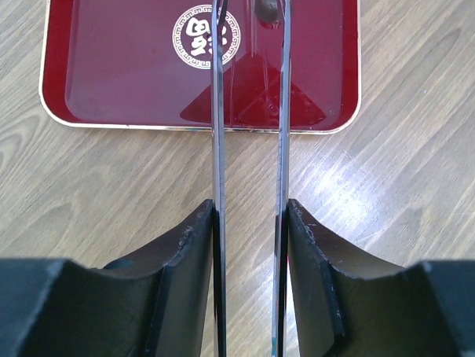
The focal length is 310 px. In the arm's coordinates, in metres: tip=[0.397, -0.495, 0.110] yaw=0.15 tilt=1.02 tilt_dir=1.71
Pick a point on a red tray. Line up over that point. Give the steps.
Red tray: at (126, 57)
Where the gripper would land: (247, 208)
Offset right in the picture: about -0.098 m
Offset up in the picture: about 0.122 m
Picture right, in the arm's axes = (cos(yaw), sin(yaw)) = (cos(0.15), sin(0.15)) = (0.989, 0.149)
Picture up, in the arm's axes = (-sin(yaw), cos(yaw)) = (-0.149, 0.989)
Move = offset right * picture right + offset up * picture up = -0.098 * (0.989, 0.149) + 0.122 * (-0.149, 0.989) = (-0.115, 0.106) m
New position = tip + move = (0.397, -0.495) + (-0.115, 0.106) = (0.282, -0.389) m
Length of the move = sqrt((-0.115)^2 + 0.106^2) = 0.156 m
Lined up before the move (within 0.02 m)? 0.156 >= 0.02, so no
